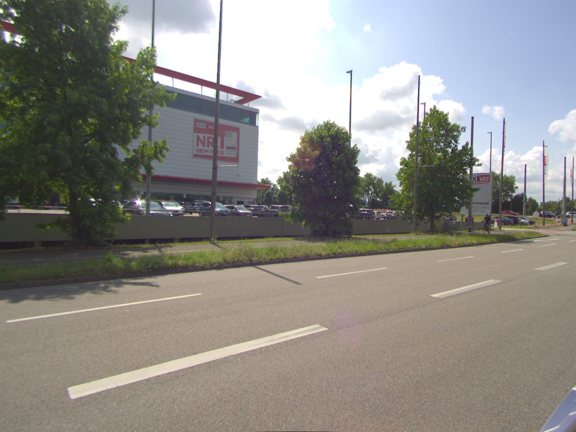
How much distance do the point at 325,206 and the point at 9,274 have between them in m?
15.2

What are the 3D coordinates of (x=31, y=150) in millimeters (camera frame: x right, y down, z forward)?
(-7346, -1803, 10421)

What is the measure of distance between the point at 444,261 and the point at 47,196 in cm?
1484

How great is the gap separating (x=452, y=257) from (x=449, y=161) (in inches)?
687

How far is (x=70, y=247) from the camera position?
41.1 ft

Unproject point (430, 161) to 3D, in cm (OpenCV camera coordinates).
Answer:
(1082, -399, 2688)

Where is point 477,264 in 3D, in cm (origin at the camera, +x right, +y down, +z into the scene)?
(612, 149, 1141)

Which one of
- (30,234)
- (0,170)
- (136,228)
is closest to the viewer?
(0,170)

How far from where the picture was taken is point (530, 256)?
45.4 ft

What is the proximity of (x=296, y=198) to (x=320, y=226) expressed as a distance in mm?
2593

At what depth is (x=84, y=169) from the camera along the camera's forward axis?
37.4 ft

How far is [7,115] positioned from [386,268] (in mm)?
13917

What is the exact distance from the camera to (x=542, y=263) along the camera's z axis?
1166 cm

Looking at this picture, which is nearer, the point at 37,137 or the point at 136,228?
the point at 37,137

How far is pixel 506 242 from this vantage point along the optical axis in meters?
21.6

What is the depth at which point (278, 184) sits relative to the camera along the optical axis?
836 inches

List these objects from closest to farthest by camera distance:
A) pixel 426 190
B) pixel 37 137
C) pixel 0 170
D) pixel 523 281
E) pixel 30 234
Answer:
pixel 523 281, pixel 0 170, pixel 37 137, pixel 30 234, pixel 426 190

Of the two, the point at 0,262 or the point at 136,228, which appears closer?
the point at 0,262

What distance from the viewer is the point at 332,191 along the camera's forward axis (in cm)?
1952

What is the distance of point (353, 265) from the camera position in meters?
11.0

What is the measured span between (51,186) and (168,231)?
26.0 feet

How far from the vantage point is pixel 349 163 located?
66.8ft
